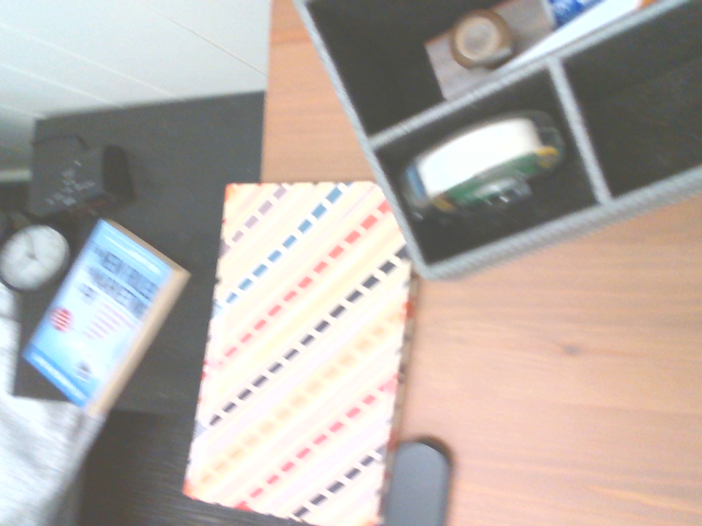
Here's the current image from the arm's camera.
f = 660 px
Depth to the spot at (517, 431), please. 37.2 centimeters
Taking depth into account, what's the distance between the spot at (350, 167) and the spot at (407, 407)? 15.2 centimeters
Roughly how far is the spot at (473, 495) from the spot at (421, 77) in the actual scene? 24.1 centimeters
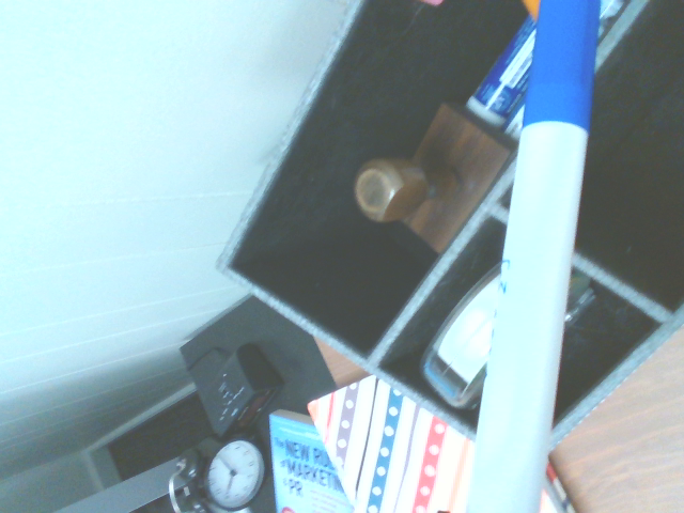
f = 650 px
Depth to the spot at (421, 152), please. 31.2 centimeters
